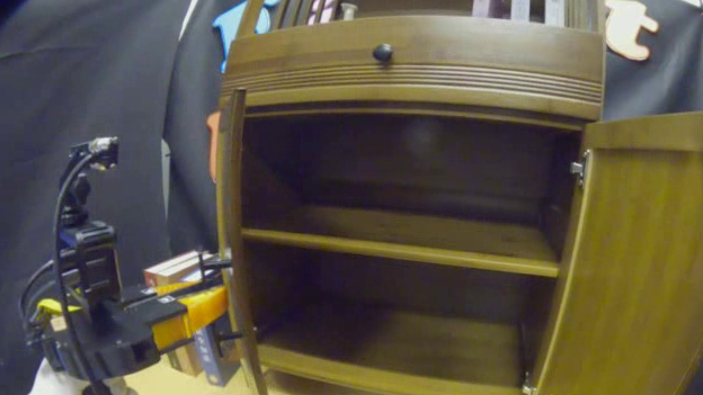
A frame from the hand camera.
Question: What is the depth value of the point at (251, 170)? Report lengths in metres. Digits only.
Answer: 0.673

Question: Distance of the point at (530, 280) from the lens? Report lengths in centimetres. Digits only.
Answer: 71.4

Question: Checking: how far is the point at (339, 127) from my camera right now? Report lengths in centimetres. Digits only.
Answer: 84.6

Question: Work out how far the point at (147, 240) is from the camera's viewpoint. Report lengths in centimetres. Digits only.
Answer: 96.2

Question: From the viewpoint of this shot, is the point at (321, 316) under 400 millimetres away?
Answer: no

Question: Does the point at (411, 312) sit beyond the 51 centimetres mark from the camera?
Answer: yes

